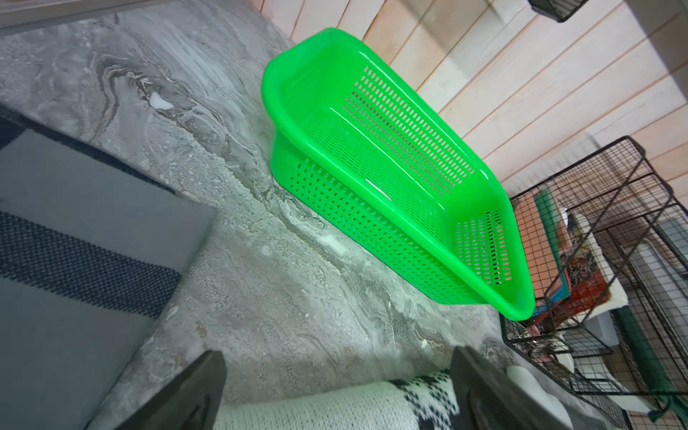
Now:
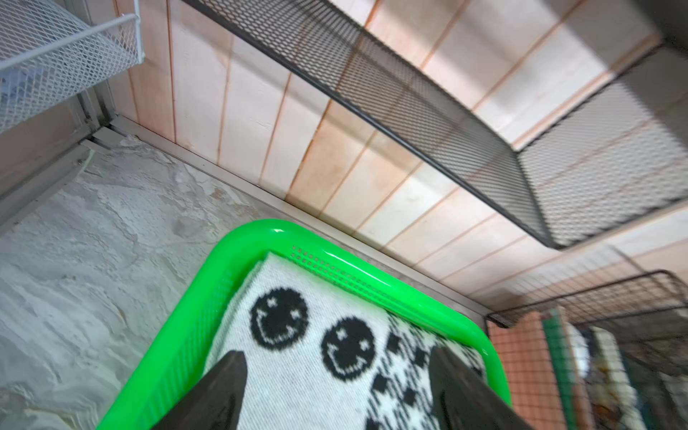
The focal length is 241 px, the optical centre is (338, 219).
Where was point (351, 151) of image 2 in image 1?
[405, 28]
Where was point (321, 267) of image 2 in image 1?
[383, 91]
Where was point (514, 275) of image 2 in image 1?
[514, 174]
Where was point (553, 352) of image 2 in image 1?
[541, 211]
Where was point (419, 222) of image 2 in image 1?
[446, 110]
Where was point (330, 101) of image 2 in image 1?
out of view
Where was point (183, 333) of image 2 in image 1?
[314, 55]
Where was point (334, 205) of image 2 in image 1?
hidden
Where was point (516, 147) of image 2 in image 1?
[531, 27]
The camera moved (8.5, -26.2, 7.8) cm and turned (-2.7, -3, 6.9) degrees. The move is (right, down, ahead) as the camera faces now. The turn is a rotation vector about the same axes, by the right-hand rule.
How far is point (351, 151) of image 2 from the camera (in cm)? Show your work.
Same point in image 1: (405, 28)
Lens distortion: small, but non-square pixels can throw off triangulation
Depth ≈ 32.4 cm
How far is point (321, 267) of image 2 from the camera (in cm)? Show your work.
Same point in image 1: (383, 91)
Lens distortion: small, but non-square pixels can throw off triangulation
Depth ≈ 28.1 cm
